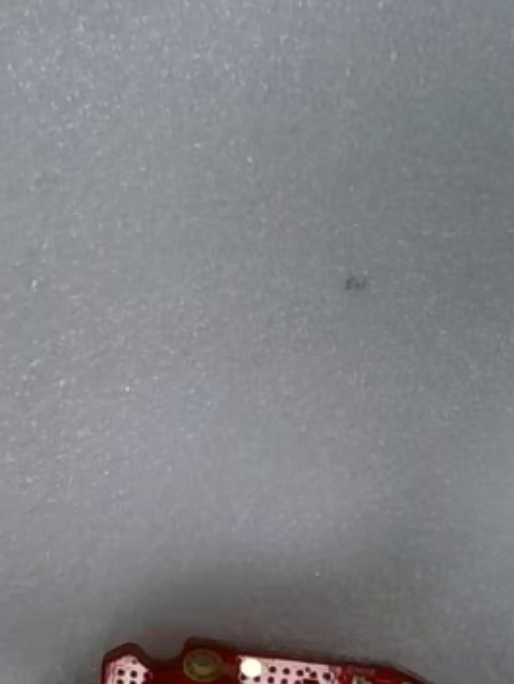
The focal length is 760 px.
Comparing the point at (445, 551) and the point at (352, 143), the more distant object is the point at (445, 551).
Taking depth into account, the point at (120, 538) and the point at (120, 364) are 1 inch apart.
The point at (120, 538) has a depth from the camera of 4 inches.
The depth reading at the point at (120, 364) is 4 inches.
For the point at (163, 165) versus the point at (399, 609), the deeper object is the point at (399, 609).
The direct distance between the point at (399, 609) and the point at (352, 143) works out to 3 inches.
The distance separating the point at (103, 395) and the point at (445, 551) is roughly 2 inches.
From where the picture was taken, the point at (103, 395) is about 4 inches away.
